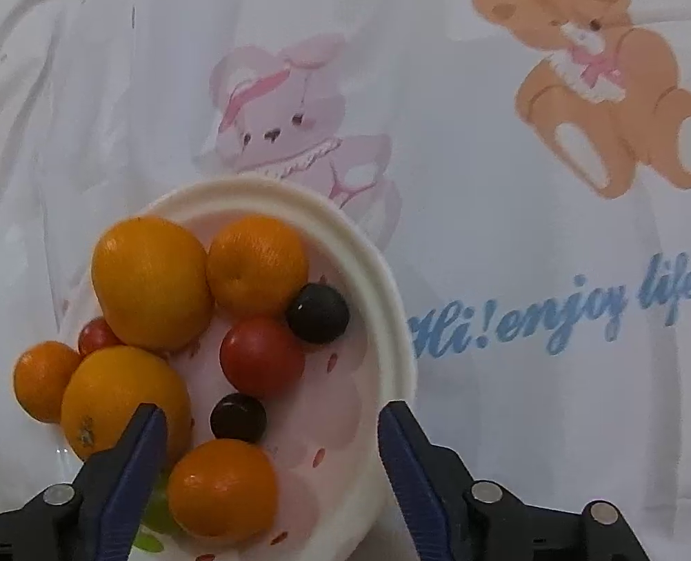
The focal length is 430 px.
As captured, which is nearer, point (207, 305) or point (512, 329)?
point (512, 329)

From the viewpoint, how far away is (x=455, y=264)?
158 millimetres

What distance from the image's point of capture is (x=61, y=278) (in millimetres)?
226

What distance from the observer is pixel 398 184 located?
17.4 centimetres

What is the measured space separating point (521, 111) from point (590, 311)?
0.085 metres

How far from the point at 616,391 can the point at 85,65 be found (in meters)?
0.415

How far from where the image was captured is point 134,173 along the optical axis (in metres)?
0.226

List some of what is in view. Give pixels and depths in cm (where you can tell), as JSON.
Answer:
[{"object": "white cloth", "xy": [496, 189], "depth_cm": 15.7}, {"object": "plate", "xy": [386, 320], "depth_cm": 14.9}, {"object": "tangerine", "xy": [222, 487], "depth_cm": 13.4}, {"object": "lime", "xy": [155, 510]}]

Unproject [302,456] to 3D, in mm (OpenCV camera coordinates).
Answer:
(-16, 72, 164)

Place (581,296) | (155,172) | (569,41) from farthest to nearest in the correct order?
(155,172), (569,41), (581,296)

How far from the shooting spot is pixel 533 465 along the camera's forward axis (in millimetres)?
126

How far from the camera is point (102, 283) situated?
0.165 meters

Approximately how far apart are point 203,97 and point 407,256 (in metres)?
0.165

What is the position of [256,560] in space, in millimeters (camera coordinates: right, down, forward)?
(-31, 112, 141)

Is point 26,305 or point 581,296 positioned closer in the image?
point 581,296

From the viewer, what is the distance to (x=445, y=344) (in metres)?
0.153

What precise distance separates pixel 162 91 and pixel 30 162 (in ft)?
0.473

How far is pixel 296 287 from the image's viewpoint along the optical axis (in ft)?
0.546
